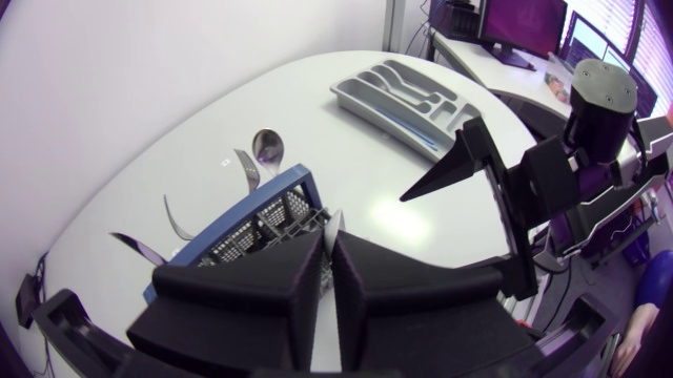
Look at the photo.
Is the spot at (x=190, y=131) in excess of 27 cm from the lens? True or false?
True
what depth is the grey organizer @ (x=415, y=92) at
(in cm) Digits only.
63.6
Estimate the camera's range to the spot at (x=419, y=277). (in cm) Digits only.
4.5
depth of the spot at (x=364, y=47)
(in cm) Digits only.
111.9
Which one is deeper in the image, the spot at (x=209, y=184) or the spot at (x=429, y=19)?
spot at (x=429, y=19)
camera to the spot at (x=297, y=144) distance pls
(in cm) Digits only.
54.0
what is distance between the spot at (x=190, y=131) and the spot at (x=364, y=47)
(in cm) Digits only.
95.1
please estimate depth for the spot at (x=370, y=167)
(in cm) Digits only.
49.2
